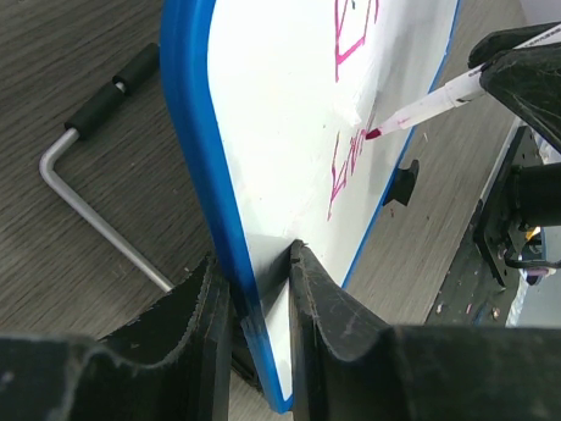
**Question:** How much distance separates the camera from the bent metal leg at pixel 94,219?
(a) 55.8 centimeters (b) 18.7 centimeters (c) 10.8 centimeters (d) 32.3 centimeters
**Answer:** b

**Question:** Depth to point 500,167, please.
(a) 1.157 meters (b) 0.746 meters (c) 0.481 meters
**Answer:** c

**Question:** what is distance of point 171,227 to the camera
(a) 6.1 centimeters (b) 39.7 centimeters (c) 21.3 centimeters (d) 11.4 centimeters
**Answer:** c

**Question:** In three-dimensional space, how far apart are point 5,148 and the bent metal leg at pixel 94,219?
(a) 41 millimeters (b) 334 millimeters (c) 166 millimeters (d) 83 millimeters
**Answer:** a

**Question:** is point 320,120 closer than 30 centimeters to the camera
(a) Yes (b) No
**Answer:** a

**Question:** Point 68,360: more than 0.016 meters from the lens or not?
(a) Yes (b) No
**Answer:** a

